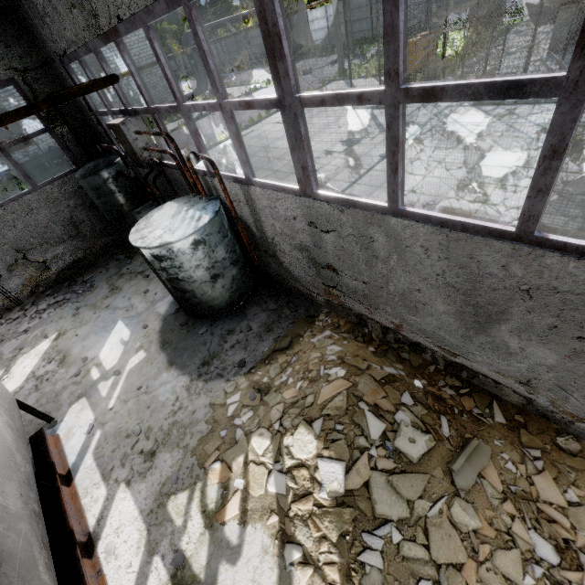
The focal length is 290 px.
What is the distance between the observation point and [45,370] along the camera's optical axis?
7016 mm

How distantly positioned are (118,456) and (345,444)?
4.03 metres

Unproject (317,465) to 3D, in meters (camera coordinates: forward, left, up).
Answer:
(3.57, -0.31, -2.11)

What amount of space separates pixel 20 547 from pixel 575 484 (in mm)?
5879

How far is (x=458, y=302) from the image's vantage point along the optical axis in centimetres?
361

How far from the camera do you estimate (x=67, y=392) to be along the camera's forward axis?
6.34m

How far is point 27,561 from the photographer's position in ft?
9.01

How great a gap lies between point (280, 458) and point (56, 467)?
159 inches

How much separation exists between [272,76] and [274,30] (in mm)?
426

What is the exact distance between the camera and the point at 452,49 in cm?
1881

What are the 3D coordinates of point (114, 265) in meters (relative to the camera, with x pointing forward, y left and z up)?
(9.86, 5.99, 0.91)

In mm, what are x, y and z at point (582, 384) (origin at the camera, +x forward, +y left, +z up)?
(3158, -3134, -992)

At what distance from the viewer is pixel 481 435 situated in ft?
12.3

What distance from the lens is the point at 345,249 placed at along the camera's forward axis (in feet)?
14.7

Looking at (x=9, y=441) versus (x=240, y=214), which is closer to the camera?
(x=9, y=441)

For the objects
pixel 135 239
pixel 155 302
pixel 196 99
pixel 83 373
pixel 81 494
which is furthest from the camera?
pixel 196 99

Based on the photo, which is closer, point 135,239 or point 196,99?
point 135,239

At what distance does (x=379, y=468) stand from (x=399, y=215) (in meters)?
2.97

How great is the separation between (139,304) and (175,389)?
10.9ft

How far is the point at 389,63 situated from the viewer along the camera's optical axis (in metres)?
2.49

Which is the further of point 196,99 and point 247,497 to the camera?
point 196,99

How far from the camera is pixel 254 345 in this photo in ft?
19.7

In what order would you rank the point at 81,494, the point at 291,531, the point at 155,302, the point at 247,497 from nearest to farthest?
the point at 291,531
the point at 247,497
the point at 81,494
the point at 155,302
